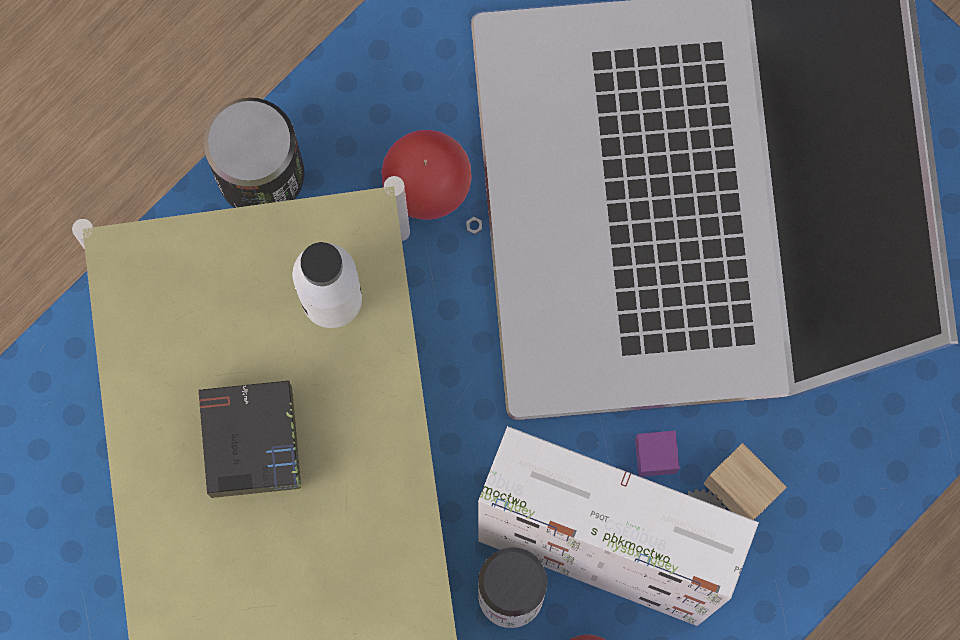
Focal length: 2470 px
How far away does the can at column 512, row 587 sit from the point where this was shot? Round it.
189 cm.
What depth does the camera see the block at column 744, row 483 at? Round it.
198 cm.
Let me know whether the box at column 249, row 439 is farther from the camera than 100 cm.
Yes.
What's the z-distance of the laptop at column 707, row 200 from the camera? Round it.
207 cm.
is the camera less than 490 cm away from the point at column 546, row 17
Yes.
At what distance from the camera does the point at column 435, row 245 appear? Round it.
208 cm.
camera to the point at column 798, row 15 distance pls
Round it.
203 cm.
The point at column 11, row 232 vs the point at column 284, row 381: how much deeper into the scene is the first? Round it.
115 cm.
